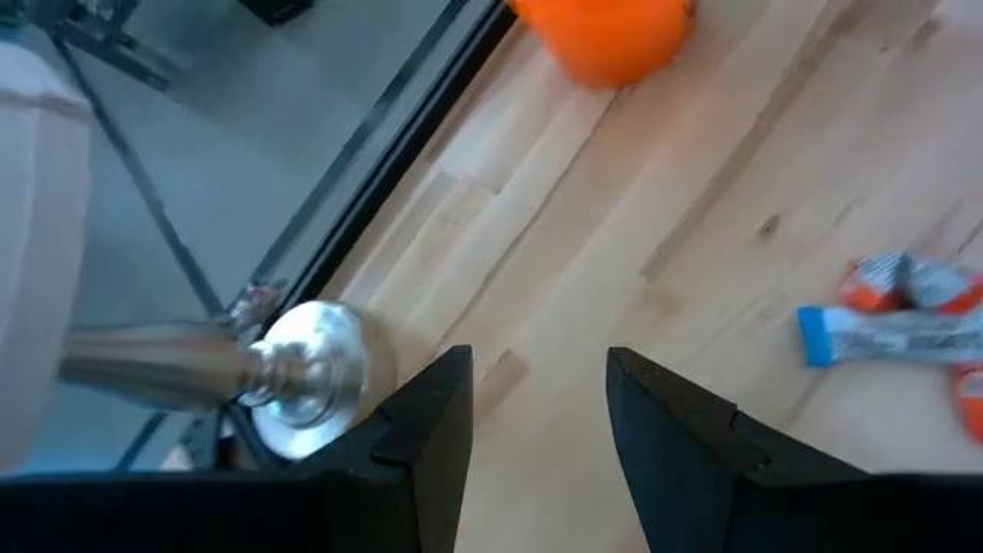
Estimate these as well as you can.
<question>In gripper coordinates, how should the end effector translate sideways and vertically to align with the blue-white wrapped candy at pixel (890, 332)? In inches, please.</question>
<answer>Go 7.6 inches right and 2.2 inches down.</answer>
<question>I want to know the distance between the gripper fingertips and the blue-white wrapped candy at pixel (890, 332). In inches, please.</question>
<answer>9.4 inches, roughly.</answer>
